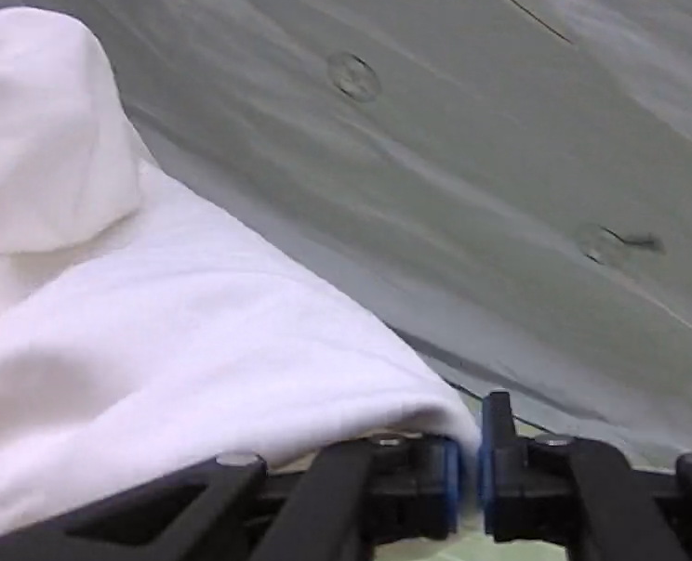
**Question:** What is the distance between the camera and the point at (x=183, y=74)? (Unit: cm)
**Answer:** The camera is 46.3 centimetres from the point at (x=183, y=74).

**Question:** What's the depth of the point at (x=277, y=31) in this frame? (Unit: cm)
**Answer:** The point at (x=277, y=31) sits about 42.0 centimetres away.

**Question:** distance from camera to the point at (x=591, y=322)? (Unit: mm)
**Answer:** About 439 millimetres from the camera.

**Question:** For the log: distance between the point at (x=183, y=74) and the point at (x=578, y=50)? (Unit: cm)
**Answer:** It comes to 26.8 centimetres.

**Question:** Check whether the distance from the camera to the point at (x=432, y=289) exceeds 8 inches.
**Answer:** Yes.

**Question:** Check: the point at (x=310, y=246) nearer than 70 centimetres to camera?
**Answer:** Yes.

